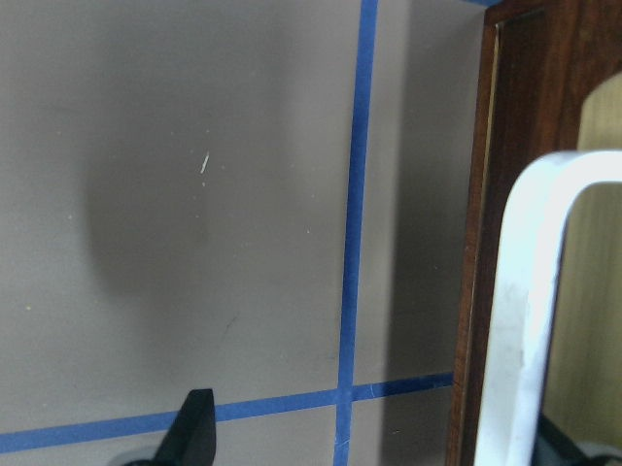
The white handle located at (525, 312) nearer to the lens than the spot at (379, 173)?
Yes.

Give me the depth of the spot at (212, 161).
About 0.224 m.

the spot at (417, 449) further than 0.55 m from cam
No.

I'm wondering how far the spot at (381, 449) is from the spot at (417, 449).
About 0.028 m.

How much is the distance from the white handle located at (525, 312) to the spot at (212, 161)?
About 0.157 m.

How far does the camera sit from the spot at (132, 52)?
About 0.204 m.

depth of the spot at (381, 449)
About 0.290 m.

